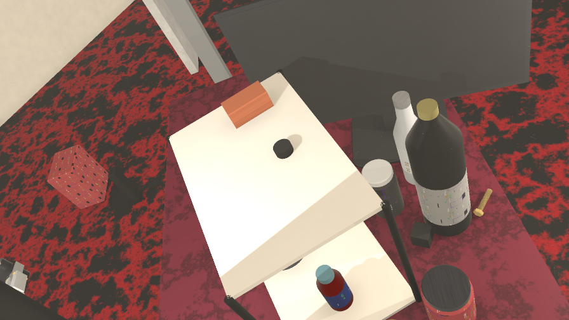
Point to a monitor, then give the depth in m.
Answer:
(380,55), 0.910 m

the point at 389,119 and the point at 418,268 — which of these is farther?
the point at 389,119

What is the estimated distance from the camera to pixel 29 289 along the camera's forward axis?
221.6 cm

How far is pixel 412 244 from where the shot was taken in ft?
2.957

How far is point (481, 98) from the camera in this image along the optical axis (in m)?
1.981

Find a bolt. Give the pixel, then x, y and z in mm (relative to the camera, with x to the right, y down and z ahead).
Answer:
(482, 203), at (376, 83, 891)

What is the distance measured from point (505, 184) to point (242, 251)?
53.48 inches

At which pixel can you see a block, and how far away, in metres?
(247, 104), 0.786 metres

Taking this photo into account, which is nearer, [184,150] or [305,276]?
[184,150]

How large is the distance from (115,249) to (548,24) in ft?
7.277

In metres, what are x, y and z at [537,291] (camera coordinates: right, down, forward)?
(0.417, 0.217, 0.774)

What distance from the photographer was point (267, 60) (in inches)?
36.89

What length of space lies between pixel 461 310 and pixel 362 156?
0.437 metres

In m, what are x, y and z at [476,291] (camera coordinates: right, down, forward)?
(0.330, 0.226, 0.808)

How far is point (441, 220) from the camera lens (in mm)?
849

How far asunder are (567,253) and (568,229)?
88mm

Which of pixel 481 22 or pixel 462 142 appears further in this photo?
pixel 481 22

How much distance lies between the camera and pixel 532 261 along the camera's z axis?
2.645ft

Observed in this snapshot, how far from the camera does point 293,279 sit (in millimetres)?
936

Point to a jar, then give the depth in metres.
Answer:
(384, 184), 0.868 metres

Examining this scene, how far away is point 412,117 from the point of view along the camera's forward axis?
857 millimetres
